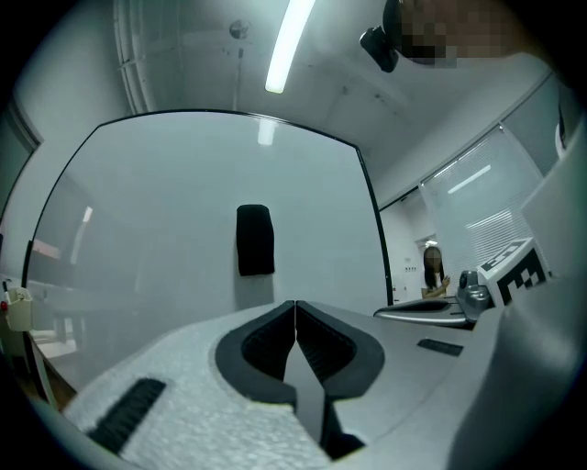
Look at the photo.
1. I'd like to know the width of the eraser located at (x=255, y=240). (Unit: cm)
5.7 centimeters
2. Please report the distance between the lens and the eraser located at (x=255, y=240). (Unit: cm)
20.0 centimeters
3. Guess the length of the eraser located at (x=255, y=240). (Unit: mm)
109 millimeters
